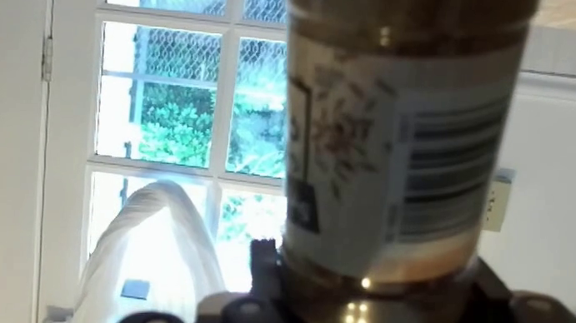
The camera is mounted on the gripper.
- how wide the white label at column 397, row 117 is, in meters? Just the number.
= 0.037
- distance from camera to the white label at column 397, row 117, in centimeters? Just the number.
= 9.8
